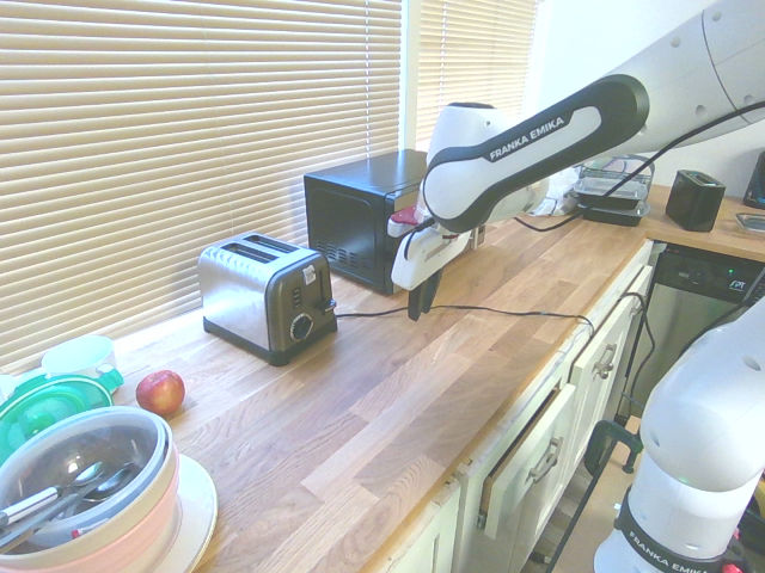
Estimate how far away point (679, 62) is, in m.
0.418
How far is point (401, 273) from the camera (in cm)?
68.9
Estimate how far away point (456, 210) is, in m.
0.551
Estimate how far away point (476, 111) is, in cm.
61.8
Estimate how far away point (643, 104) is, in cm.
42.8
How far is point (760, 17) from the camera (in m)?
0.377
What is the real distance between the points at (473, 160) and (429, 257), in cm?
21.1
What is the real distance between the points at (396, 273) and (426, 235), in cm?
6.9
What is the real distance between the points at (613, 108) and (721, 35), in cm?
9.2
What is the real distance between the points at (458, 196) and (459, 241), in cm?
25.5
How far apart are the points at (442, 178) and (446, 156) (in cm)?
2.7
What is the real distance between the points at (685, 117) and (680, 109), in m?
0.009
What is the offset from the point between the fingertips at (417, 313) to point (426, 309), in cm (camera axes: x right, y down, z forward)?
1.5, -0.6, 0.4
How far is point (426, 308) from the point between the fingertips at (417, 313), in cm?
1.7
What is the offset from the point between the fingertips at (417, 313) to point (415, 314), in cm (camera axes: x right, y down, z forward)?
-0.6, 0.1, -2.4
